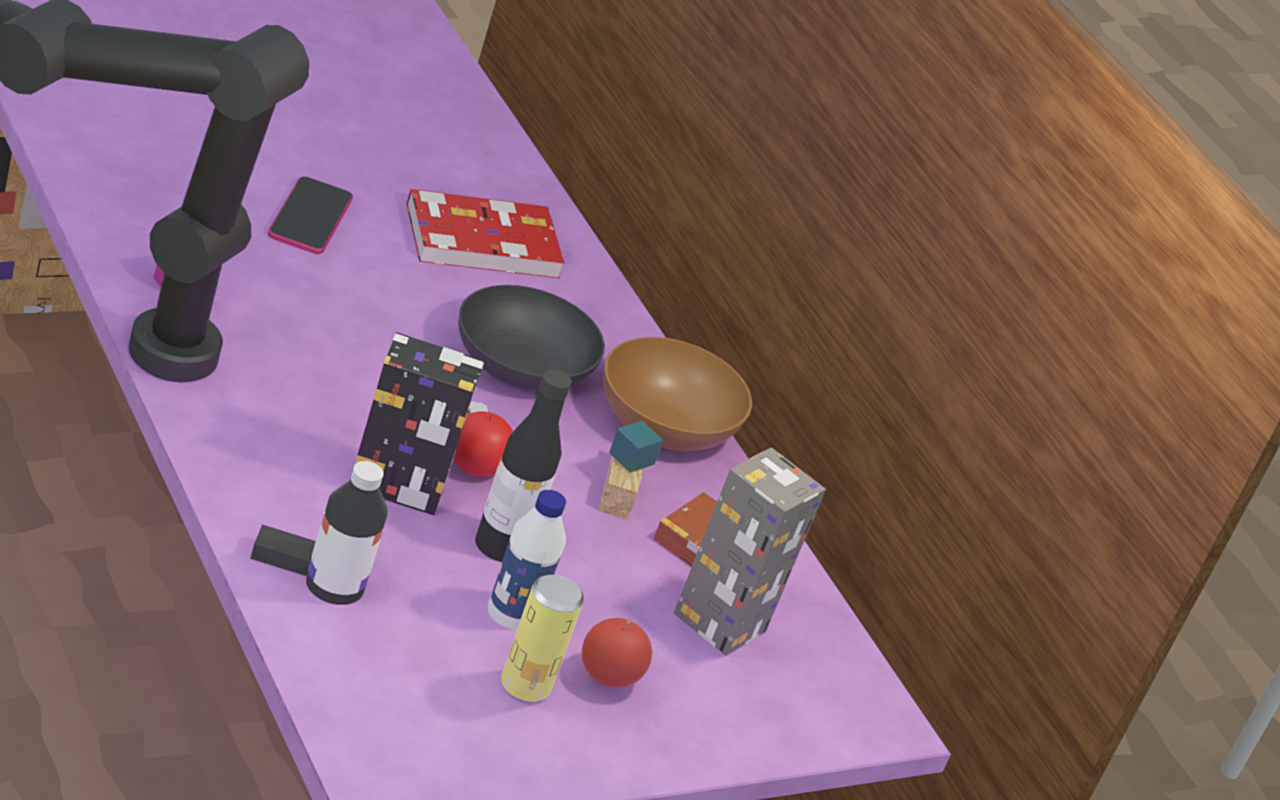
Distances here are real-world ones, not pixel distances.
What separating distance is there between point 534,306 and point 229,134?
0.555m

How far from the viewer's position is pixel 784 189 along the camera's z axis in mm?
3514

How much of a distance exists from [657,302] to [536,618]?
3.768 feet

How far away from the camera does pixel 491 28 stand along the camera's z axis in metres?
4.199

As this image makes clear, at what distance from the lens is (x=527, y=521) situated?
110.59 inches

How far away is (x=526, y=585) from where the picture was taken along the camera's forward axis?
283.2 cm

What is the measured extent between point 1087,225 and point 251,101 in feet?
2.993

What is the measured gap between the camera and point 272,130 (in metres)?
3.496

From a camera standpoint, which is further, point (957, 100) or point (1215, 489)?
point (957, 100)

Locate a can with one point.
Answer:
(542,638)

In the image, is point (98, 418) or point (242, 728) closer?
point (242, 728)

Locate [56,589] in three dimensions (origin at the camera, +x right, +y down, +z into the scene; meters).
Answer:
(-0.788, 0.256, 3.704)

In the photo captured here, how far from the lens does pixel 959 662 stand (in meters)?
3.242

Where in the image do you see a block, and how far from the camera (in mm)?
[636,446], 3050 mm

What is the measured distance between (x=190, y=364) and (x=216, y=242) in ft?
0.521

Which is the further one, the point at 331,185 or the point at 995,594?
the point at 331,185

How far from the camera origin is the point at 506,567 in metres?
2.837

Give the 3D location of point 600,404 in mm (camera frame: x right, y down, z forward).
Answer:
(-46, 5, 3229)

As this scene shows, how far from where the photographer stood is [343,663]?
108.44 inches
